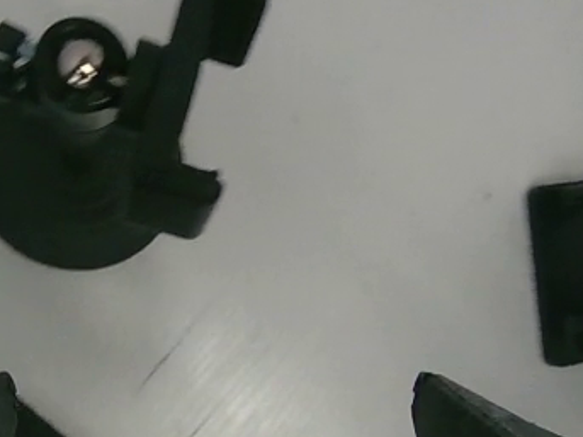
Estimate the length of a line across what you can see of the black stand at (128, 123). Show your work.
True size ≈ 6.2 cm
Endpoints: (96, 23), (164, 231)
Size in pixels = √((164 − 96)² + (231 − 23)²) = 219 px
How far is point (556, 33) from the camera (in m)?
0.407
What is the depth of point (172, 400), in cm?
37.2
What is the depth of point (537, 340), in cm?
41.4
